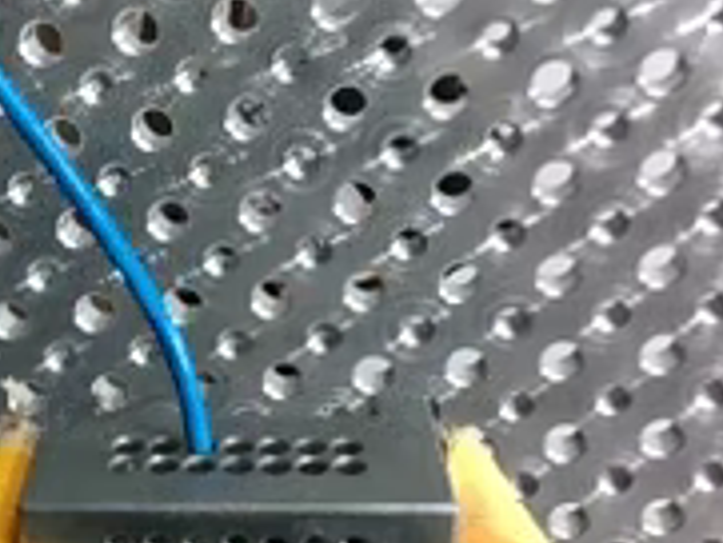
(1) Is the distance from the camera to the spot at pixel (349,453) smaller than the distance from the camera to the spot at pixel (357,389)? Answer yes or no.
Solution: yes
(2) The spot at pixel (665,305) vs the spot at pixel (349,517), which is nearer the lens?
Solution: the spot at pixel (349,517)
(3) Compute the norm of the vector from the spot at pixel (497,317) to the spot at pixel (349,517). I need it in cm.
Solution: 15.3 centimeters
(4) Could you estimate how far the spot at pixel (497,317) is from the camera, in cm?
Solution: 26.1 centimeters
(5) Say the depth of the spot at pixel (701,153). I need it in cm.
Solution: 24.7 centimeters
(6) How far does the spot at pixel (73,393) sit from the spot at pixel (701,153), in cm?
Solution: 14.3 centimeters
